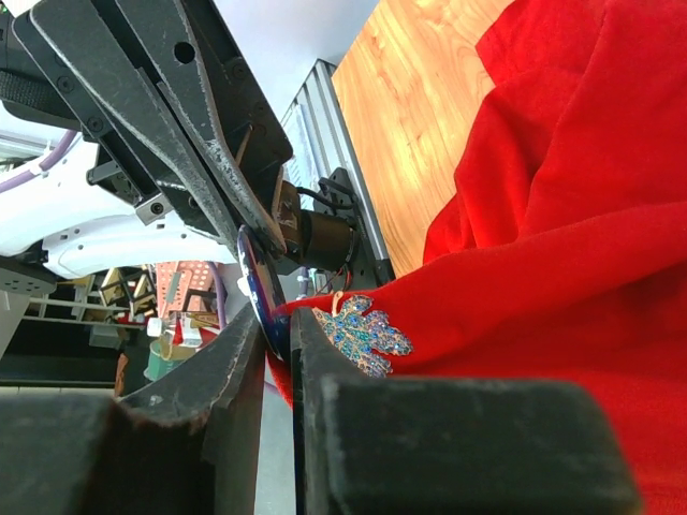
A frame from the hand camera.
[request] Give me the range from the camera to point (406, 141). Use millimeters. No need to be exact.
[reply] Depth: 480 millimetres.
[request] How far away does point (600, 340) sit from the point where this was shot, in millimeters? No need to be exact.
[reply] 231 millimetres or so.
[request] Need depth of point (90, 366) from the camera. Use millimeters. No need to be exact.
[reply] Around 4057 millimetres.
[request] How far into the scene is point (648, 199), counting from the camera, in millimeters? No need to be exact.
[reply] I'd say 252 millimetres.
[request] Depth to point (318, 243), please. Use millimeters. No need to be exact.
[reply] It's 481 millimetres away.
[request] Hey, which is nearer the camera, point (682, 76) or point (35, 227)?
[reply] Pretty sure it's point (682, 76).
[request] What's the length of the vector from point (35, 227) to point (600, 340), in millimeters? No need to be exact.
[reply] About 420 millimetres apart.
[request] Estimate the distance that separates point (682, 76) and point (648, 199). Use millimeters. No need to be exact.
[reply] roughly 59 millimetres
